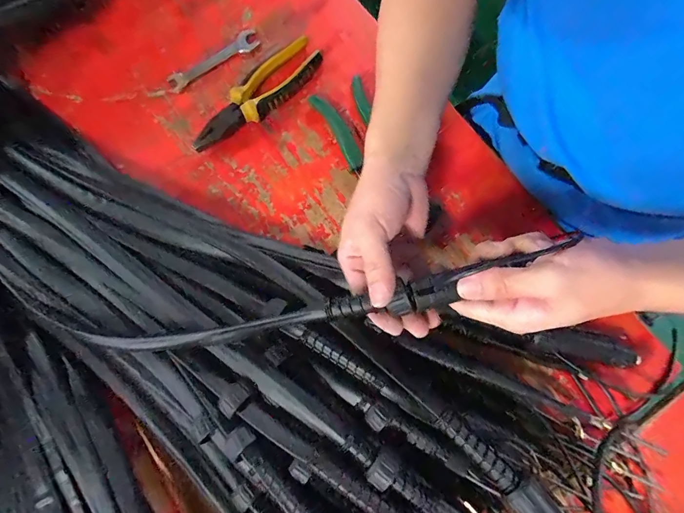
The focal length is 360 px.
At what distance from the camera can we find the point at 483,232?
1.406 feet

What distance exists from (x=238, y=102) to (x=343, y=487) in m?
0.435

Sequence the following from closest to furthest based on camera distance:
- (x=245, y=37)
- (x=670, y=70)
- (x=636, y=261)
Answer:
(x=636, y=261), (x=670, y=70), (x=245, y=37)

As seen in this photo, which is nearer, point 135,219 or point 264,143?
point 135,219

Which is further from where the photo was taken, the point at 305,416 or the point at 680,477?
the point at 680,477

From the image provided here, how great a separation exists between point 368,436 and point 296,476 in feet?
0.224

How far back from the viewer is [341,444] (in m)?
0.300

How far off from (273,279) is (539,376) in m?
0.306

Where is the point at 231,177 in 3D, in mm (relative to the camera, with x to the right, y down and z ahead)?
(-137, -98, 442)

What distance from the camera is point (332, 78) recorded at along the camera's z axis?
0.469 m

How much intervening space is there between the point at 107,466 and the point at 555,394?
474 mm

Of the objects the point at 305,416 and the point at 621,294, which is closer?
the point at 621,294

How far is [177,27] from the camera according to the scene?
500 millimetres

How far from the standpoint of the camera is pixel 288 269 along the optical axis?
0.372 meters

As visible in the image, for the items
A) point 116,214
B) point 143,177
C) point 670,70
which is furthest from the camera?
point 143,177

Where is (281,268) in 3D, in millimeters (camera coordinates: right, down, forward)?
(-63, 13, 373)

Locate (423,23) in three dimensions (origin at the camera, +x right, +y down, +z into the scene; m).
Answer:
(0.080, -0.229, 0.349)

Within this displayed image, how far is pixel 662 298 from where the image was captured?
0.822ft

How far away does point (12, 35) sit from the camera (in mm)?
443

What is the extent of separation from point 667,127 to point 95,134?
0.628 m

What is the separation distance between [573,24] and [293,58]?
31.3 centimetres

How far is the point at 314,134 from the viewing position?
1.481 ft

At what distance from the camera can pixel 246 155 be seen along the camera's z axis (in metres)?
0.447
